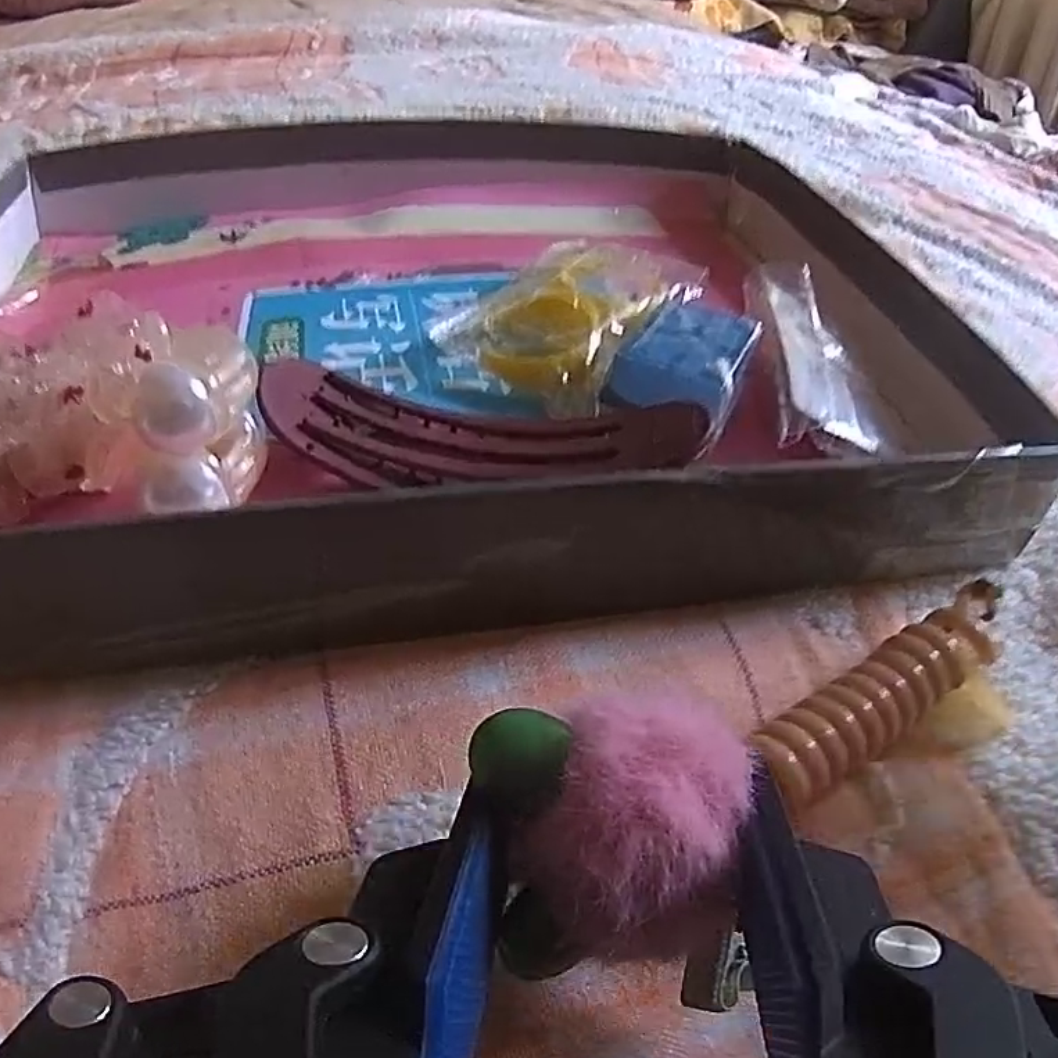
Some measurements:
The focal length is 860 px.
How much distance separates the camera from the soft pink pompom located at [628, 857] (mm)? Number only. 94
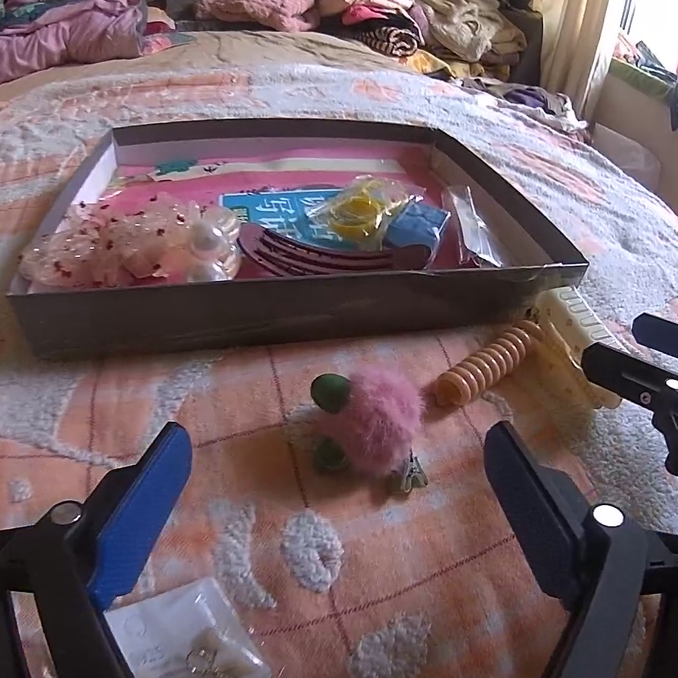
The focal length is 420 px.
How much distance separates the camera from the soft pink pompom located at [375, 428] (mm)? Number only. 131
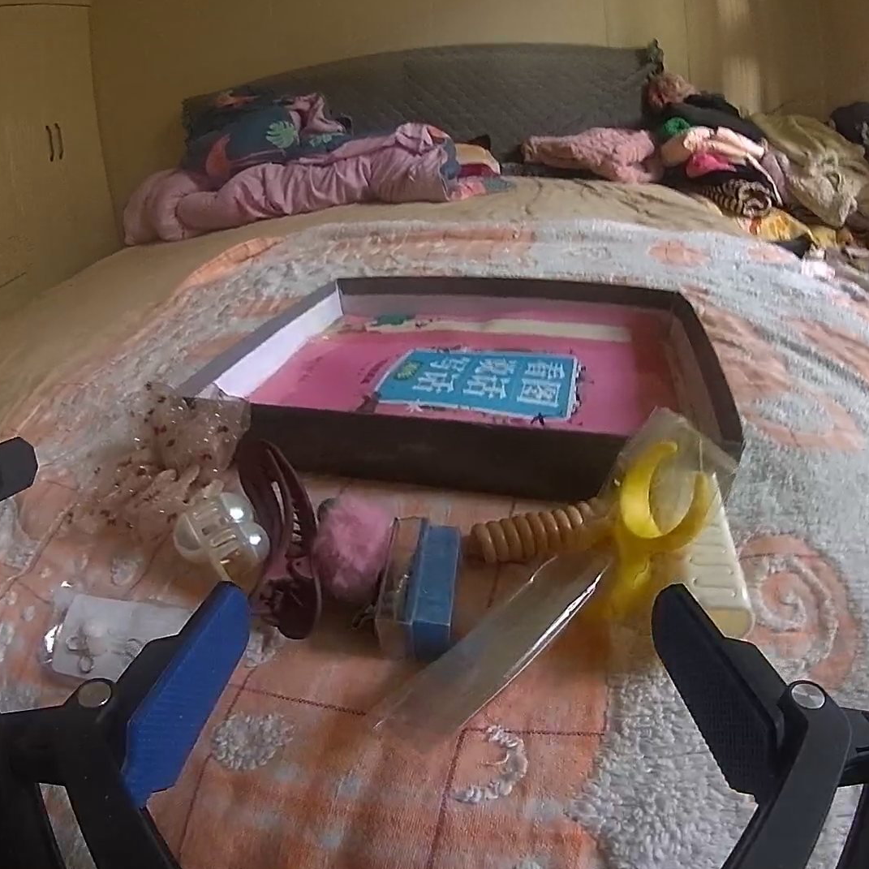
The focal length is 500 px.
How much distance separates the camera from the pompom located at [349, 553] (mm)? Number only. 168
